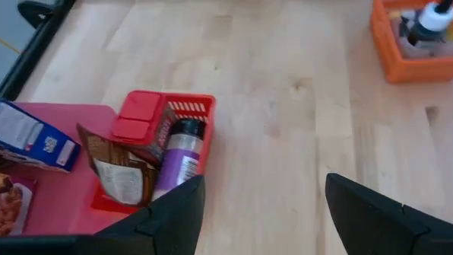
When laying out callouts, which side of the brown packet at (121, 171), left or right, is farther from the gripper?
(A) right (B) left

(B)

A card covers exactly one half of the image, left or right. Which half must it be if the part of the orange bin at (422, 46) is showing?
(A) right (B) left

(B)

